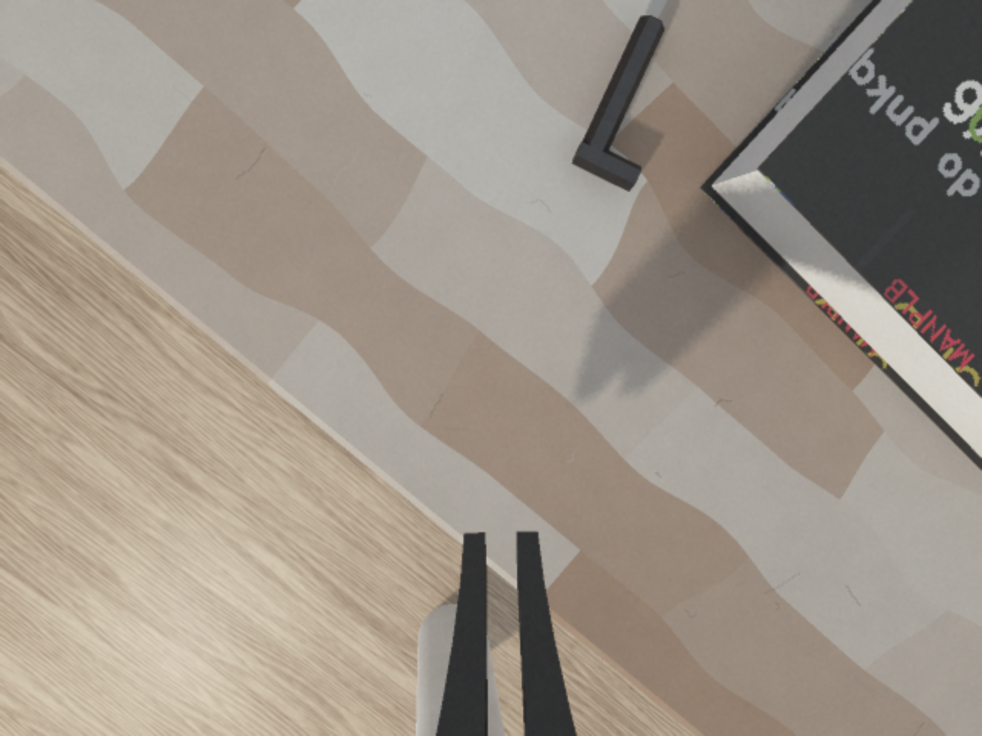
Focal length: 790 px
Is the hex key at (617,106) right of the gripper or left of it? Right
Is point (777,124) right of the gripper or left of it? Right
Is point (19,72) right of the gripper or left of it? Left
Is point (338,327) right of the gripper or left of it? Left
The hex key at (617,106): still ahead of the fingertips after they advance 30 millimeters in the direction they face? Yes
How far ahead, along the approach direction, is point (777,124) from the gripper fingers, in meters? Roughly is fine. 0.05 meters
